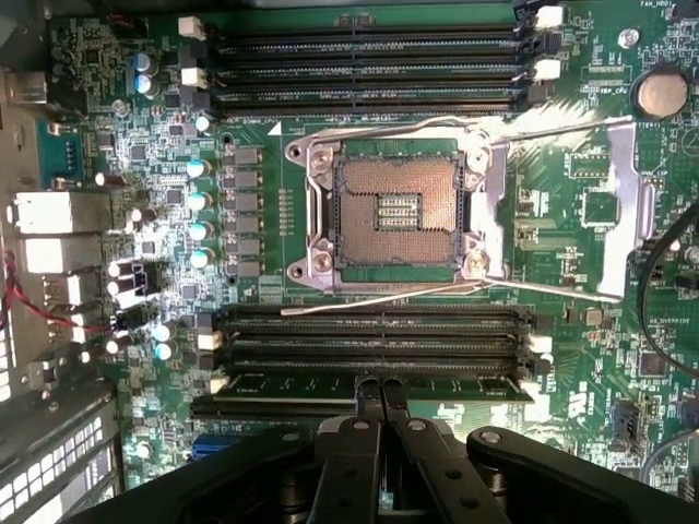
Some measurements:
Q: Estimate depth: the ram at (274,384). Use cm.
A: Roughly 19.2 centimeters.
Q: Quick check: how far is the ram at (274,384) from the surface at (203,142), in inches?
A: Estimated: 4.6 inches.
